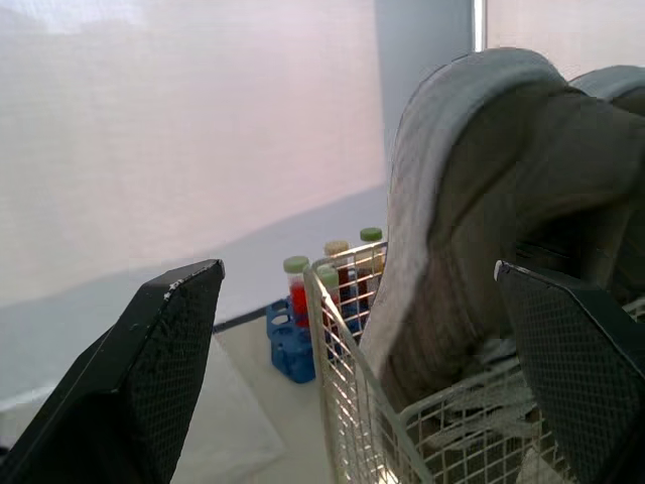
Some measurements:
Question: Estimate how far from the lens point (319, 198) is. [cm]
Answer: 83.3cm.

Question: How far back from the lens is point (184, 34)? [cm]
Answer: 65.2cm.

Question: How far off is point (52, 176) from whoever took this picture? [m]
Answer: 0.640m.

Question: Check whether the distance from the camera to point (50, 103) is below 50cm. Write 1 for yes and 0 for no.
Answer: 0

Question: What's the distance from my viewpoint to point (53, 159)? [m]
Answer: 0.633m.

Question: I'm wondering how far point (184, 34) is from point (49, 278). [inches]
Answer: 18.4in.

